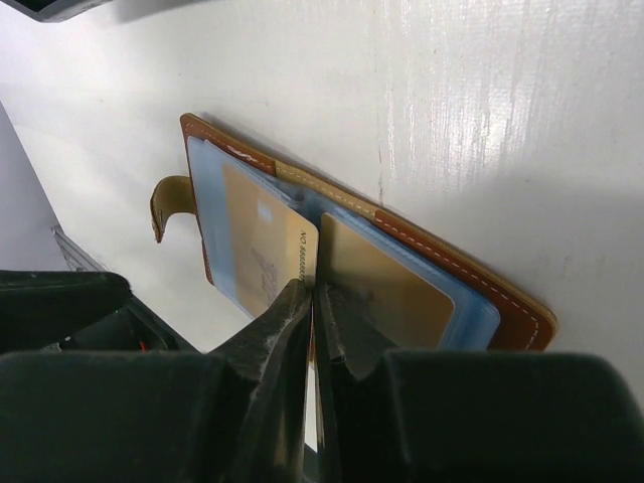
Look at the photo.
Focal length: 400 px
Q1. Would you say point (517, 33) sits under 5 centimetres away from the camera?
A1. no

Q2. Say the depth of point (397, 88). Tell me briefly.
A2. Relative to the camera, point (397, 88) sits at a depth of 10.3 centimetres.

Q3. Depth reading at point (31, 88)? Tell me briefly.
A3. Measured from the camera, point (31, 88) is 35.7 centimetres away.

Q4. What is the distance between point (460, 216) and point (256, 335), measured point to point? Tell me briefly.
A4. Measured point to point, point (460, 216) and point (256, 335) are 6.2 centimetres apart.

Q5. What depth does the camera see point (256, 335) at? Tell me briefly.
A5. In this image, the depth of point (256, 335) is roughly 8.7 centimetres.

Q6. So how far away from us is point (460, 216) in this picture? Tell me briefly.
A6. Point (460, 216) is at a depth of 10.6 centimetres.

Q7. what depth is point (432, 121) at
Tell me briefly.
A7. The z-distance from the camera to point (432, 121) is 10.0 centimetres.

